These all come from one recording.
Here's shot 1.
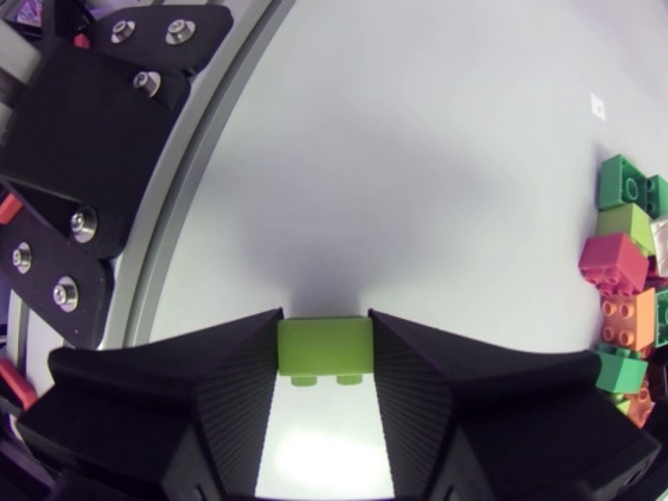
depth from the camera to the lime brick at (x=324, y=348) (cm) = 9.6
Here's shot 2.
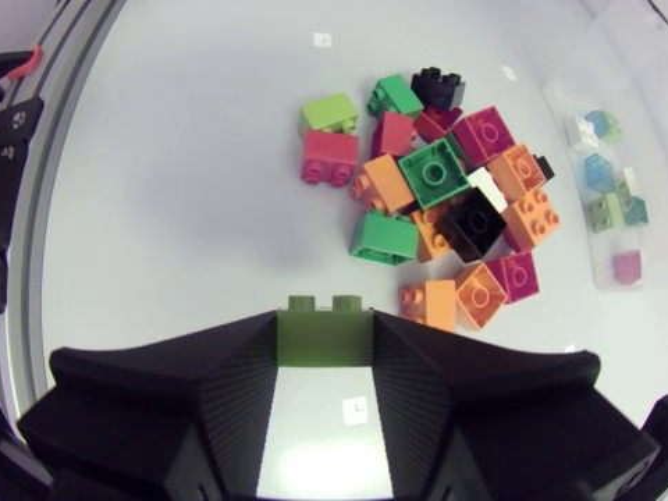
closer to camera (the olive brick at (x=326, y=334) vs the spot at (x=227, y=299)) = olive brick at (x=326, y=334)
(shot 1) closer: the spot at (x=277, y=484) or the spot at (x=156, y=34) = spot at (x=156, y=34)
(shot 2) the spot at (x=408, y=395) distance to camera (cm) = 6.3
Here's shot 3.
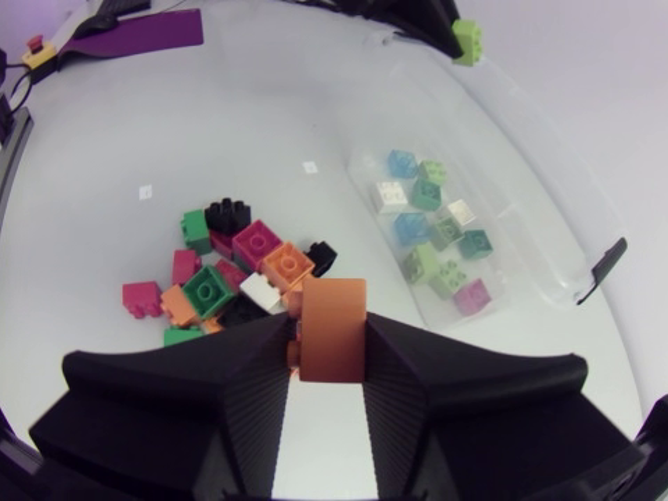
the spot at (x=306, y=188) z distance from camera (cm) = 36.1
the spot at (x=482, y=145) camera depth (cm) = 35.1
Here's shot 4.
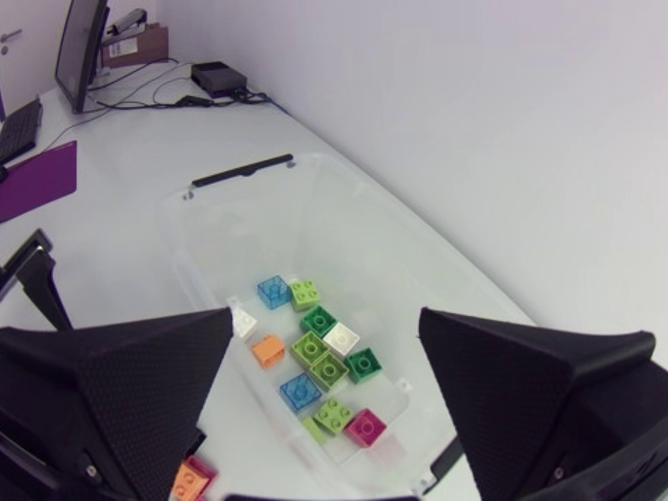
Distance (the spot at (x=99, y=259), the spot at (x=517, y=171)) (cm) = 64.3
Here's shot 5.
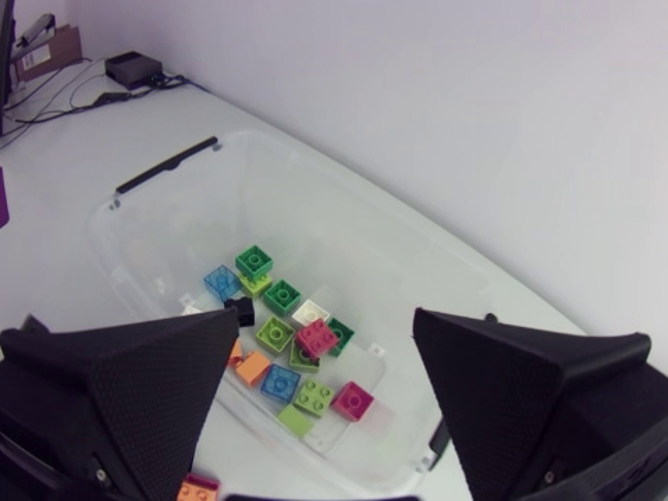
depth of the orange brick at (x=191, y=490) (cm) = 18.9
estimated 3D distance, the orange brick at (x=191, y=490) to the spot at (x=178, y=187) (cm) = 26.8
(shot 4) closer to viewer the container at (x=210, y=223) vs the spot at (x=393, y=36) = container at (x=210, y=223)
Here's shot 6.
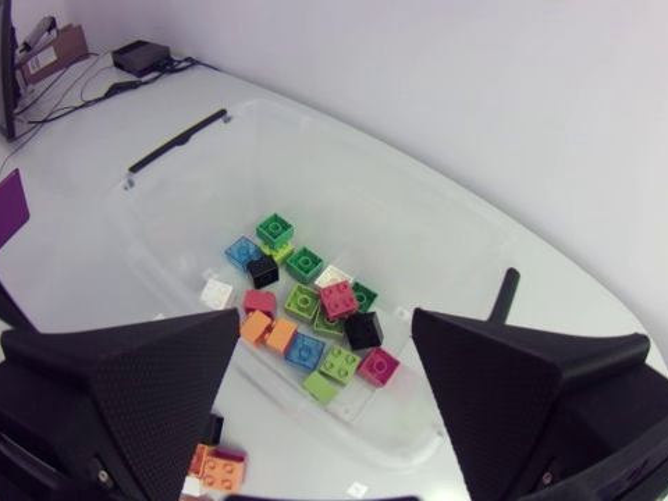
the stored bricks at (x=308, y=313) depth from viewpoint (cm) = 33.5
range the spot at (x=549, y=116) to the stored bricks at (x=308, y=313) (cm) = 41.6
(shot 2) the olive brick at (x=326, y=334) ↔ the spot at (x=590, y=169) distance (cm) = 29.4
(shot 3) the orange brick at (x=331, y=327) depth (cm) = 8.7
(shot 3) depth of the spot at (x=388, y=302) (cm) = 31.5
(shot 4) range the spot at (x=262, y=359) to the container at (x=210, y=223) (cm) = 14.7
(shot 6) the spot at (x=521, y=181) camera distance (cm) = 43.6
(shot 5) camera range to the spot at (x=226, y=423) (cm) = 27.3
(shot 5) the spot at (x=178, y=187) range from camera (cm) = 25.2
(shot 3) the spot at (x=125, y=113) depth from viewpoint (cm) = 35.2
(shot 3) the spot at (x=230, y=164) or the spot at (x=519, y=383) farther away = spot at (x=230, y=164)
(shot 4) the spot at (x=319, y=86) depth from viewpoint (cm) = 68.3
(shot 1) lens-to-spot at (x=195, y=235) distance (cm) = 14.0
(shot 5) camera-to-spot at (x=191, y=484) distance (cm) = 19.4
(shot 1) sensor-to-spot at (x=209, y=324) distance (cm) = 13.7
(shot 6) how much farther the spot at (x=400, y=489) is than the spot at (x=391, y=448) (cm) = 11.6
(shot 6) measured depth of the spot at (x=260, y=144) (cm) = 30.6
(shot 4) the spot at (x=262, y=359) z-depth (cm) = 30.7
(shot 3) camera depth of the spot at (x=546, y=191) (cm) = 28.8
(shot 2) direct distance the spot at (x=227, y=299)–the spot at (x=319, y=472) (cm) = 12.7
